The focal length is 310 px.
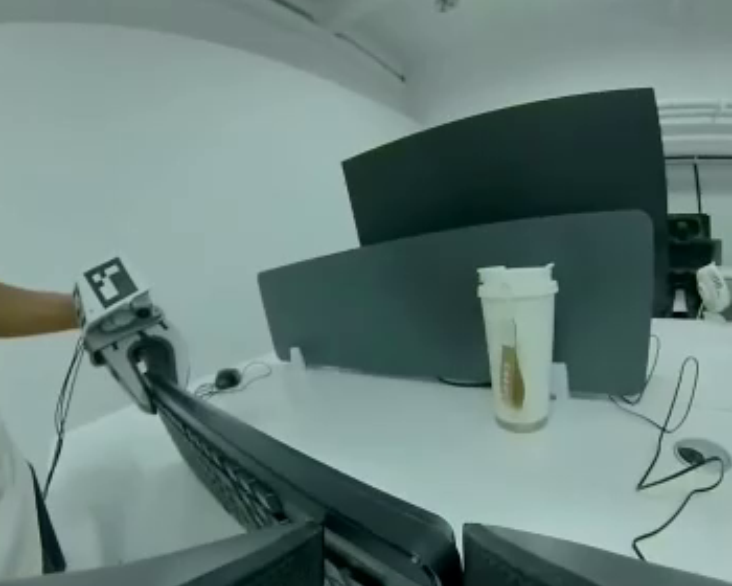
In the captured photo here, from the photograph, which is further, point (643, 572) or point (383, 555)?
point (383, 555)

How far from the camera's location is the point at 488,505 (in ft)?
0.73

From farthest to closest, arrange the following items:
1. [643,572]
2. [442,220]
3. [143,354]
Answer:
[442,220] > [143,354] > [643,572]

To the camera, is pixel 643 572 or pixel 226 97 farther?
pixel 226 97

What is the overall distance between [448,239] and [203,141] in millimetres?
1614

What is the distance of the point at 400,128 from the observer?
3253 mm

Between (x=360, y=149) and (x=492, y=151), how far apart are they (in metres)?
2.30

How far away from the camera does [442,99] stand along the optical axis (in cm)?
332.9

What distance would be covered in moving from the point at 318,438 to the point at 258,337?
1.26m

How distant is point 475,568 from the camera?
71 mm

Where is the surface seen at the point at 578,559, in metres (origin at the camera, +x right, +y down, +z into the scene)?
(0.054, 0.066, 0.051)

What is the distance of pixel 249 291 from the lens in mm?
1603

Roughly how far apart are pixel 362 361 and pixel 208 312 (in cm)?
105.6

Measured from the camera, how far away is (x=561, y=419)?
1.097 ft

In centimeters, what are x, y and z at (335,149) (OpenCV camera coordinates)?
(-23.4, -107.3, 237.0)

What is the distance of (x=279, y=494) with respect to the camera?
0.375 feet

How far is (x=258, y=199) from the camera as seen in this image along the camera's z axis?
1.76m

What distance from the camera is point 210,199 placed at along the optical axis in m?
1.53

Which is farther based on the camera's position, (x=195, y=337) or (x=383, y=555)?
(x=195, y=337)

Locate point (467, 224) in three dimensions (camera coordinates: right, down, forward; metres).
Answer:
(0.189, -0.134, 0.591)

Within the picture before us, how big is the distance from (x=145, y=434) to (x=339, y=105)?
2.68 m

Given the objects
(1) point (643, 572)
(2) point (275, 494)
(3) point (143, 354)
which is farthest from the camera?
(3) point (143, 354)

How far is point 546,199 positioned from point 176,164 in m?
1.59
